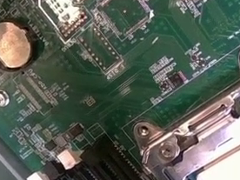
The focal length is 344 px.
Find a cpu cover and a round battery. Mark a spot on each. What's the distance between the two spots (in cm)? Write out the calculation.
Cpu cover: at (239, 110), depth ≈ 14.2 cm
Round battery: at (10, 44), depth ≈ 14.7 cm
Offset across the image ≈ 10.1 cm
Depth offset = 14.7 - 14.2 = 0.5 cm
Total distance = sqrt(offset across the image^2 + depth offset^2) = sqrt(10.1^2 + 0.5^2) = 10.1 cm
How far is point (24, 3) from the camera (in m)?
0.144
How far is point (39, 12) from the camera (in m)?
0.145
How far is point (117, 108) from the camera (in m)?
0.155
